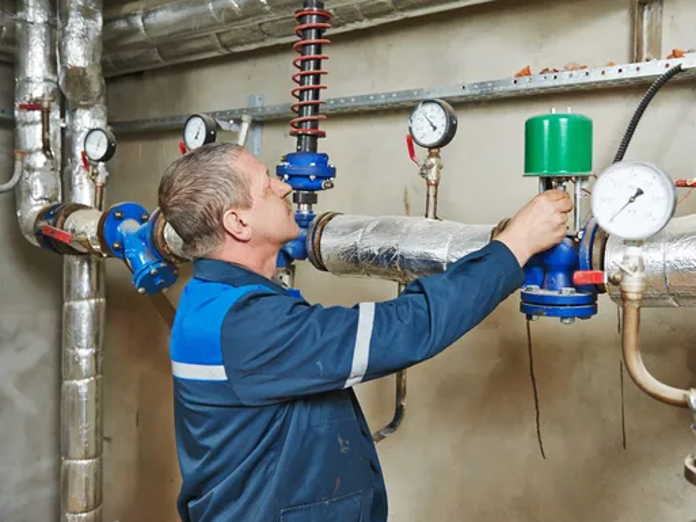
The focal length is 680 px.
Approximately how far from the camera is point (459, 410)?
6.19 ft

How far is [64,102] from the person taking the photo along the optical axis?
2.60 meters

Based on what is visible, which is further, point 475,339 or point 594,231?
point 475,339

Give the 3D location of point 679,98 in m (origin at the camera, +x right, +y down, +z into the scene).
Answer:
(0.74, -0.36, 1.51)

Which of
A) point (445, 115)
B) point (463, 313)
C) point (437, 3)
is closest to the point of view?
point (463, 313)

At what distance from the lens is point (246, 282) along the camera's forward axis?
1125mm

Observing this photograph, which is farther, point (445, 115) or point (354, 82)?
point (354, 82)

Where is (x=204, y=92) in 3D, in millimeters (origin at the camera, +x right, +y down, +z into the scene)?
(-518, -606, 2474)

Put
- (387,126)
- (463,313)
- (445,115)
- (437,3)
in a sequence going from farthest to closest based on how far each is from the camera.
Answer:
1. (387,126)
2. (437,3)
3. (445,115)
4. (463,313)

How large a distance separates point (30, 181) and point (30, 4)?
58cm

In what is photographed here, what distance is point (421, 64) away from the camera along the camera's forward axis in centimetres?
193

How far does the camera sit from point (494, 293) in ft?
3.30

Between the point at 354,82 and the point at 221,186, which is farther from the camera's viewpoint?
the point at 354,82

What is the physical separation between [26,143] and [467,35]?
4.91 feet

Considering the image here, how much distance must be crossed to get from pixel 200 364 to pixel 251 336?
0.43 feet

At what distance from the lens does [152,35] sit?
2.19 metres

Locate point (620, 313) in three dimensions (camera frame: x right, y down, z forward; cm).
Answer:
(64, 12, 158)

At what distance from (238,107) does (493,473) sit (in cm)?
144

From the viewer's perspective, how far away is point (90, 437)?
7.80 feet

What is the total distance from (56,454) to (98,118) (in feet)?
4.64

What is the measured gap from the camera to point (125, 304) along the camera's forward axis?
279cm

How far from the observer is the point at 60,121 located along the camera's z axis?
2391 millimetres

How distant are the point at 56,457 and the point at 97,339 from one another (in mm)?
773
